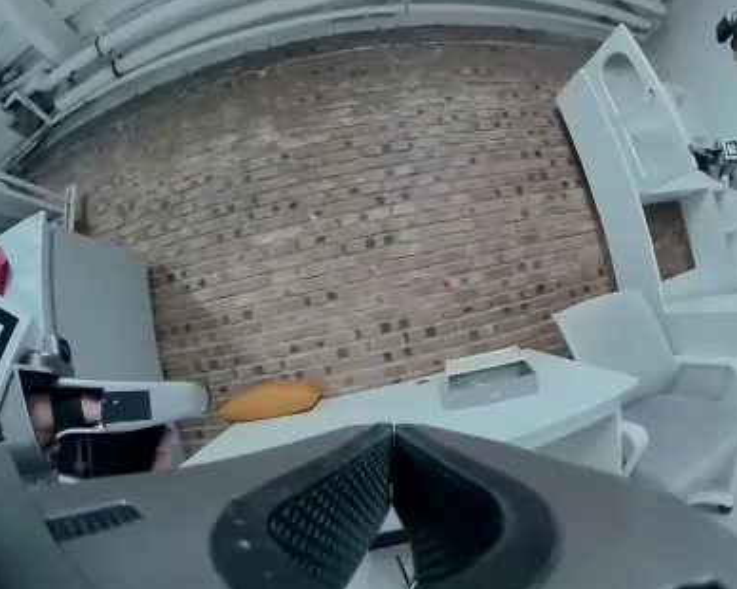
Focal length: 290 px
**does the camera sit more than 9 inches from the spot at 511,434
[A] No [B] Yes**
B

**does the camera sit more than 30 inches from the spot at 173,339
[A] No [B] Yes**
B

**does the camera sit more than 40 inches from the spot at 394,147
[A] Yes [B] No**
A

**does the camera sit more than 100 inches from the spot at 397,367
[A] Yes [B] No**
B

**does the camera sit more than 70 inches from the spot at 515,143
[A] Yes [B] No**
B

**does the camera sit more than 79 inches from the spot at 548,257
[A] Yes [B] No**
B

